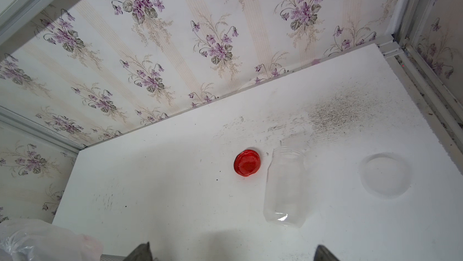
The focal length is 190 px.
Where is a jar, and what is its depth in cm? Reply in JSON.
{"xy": [284, 206], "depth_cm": 37.4}
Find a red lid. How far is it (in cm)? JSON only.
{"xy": [247, 162], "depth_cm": 44.5}
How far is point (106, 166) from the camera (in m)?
0.681
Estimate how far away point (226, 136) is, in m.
0.510
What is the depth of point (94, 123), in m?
0.721
